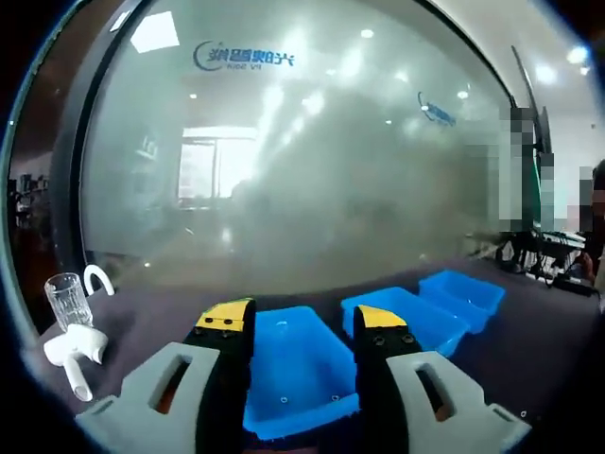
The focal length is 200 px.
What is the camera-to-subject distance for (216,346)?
62 millimetres

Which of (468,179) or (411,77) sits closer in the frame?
(411,77)

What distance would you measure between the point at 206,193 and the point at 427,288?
0.457 metres

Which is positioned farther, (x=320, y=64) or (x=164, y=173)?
(x=320, y=64)

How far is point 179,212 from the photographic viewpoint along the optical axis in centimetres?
33.2

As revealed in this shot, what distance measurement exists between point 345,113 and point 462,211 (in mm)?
608

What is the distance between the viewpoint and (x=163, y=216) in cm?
32.1

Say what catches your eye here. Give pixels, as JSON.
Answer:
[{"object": "clear glass", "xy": [68, 298]}, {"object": "frosted glass wall", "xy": [312, 161]}]

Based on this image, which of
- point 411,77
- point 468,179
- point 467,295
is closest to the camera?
point 467,295

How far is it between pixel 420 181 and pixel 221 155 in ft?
1.714

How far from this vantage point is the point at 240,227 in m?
0.376

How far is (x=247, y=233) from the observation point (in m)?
0.381

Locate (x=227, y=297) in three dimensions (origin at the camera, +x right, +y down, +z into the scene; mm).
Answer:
(-164, 160, 361)

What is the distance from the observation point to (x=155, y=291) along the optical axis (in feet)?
1.027

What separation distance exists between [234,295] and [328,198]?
0.291 m

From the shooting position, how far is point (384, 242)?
492 millimetres

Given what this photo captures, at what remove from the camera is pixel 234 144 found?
1.151 feet

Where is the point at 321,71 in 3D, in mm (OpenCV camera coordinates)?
(32, -349, 383)
